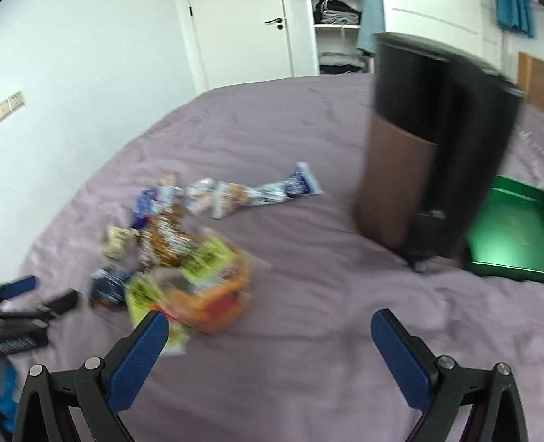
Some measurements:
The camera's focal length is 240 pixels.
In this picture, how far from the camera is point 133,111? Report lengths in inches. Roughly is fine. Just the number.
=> 53
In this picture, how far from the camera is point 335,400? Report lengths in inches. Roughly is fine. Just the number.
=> 5
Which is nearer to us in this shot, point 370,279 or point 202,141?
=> point 370,279
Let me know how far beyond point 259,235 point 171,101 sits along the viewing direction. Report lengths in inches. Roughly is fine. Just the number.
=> 56
